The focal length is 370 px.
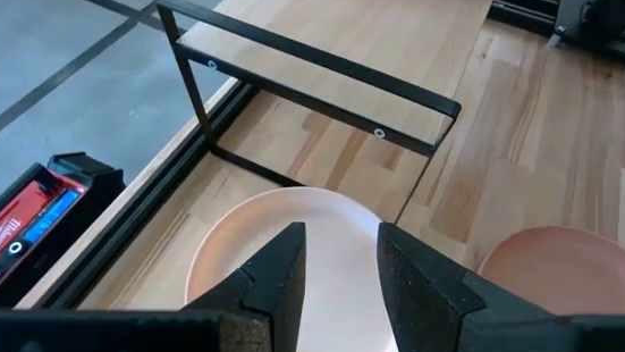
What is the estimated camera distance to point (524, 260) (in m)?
0.34

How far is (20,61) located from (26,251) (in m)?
1.36

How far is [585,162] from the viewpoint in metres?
0.41

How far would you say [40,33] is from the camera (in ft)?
5.95

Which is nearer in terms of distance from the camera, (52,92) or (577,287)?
(577,287)

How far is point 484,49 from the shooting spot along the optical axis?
20.15 inches

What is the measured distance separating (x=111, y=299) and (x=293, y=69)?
24.2cm

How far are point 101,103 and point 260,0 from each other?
5.091ft

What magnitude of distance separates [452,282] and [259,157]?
1.109 ft

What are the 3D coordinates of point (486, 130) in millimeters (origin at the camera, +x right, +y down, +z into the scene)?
(204, -54, 429)

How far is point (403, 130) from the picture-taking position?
0.751 ft

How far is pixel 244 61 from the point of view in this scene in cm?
25.6

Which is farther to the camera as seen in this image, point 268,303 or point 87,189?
point 87,189

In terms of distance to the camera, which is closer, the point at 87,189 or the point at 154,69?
the point at 87,189

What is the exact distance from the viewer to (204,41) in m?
0.27

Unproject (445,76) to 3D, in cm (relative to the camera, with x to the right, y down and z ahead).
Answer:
(9.3, -7.0, 25.7)

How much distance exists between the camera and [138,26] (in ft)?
6.12

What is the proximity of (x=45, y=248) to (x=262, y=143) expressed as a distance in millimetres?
714

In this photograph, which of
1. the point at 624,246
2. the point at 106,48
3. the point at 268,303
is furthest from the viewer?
the point at 106,48

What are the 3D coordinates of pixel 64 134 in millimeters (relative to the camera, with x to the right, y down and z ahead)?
(-1006, -168, 1477)

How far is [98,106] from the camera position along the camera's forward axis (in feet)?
5.14

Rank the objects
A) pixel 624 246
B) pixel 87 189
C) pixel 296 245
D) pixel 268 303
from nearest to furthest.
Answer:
pixel 268 303 → pixel 296 245 → pixel 624 246 → pixel 87 189

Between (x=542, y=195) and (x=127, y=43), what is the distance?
1.94 m
